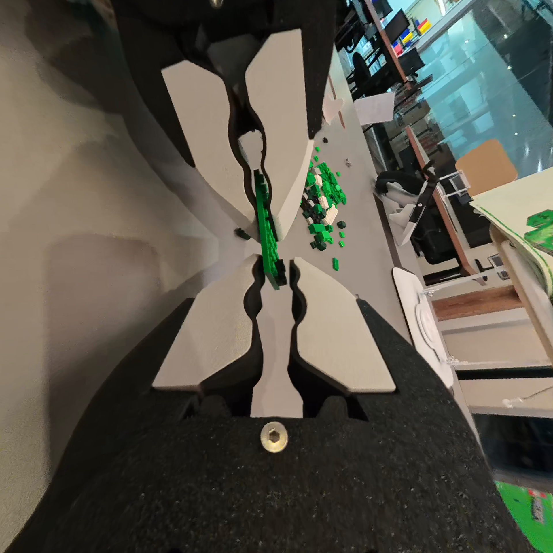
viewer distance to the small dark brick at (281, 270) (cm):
12.7
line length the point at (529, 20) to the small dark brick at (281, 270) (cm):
582.5
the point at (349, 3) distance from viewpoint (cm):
311.5
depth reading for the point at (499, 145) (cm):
146.2
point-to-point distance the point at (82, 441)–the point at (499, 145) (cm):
219.8
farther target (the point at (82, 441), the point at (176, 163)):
point at (176, 163)
